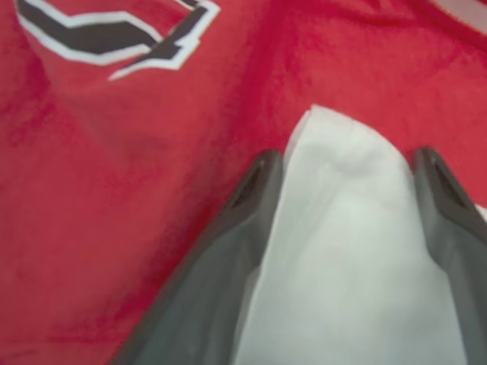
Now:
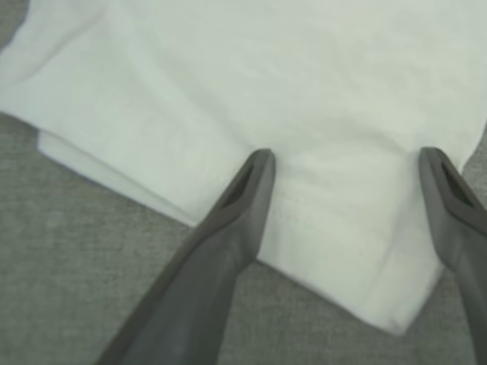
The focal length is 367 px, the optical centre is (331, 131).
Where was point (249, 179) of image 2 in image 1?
on the gripper
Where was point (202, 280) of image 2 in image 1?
on the gripper
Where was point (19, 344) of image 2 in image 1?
out of view
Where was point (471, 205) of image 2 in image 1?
on the gripper
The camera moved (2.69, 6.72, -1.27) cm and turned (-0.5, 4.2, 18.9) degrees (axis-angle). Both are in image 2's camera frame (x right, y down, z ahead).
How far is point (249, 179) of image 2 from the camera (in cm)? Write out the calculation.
Same point in image 1: it moves with the camera, so can't triangulate
Depth by eye ≈ 8.9 cm
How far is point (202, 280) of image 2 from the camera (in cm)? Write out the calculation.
Same point in image 1: it moves with the camera, so can't triangulate
Depth by eye ≈ 6.8 cm
